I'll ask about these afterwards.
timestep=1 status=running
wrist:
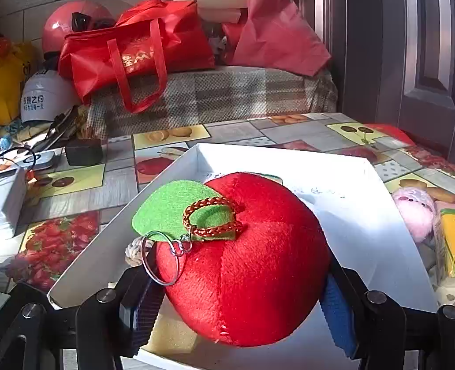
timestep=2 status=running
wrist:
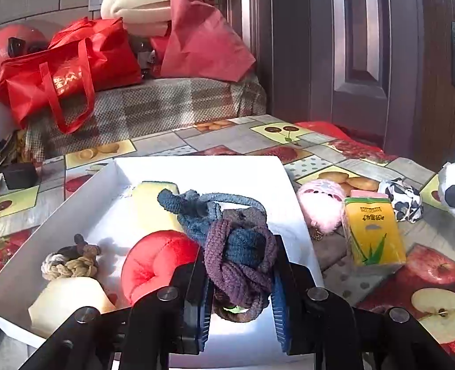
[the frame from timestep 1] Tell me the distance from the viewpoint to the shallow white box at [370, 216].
281 mm.
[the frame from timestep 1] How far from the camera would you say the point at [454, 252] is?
173 mm.
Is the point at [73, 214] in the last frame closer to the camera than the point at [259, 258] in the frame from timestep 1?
Nope.
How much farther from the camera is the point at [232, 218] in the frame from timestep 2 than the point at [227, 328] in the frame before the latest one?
21 mm.
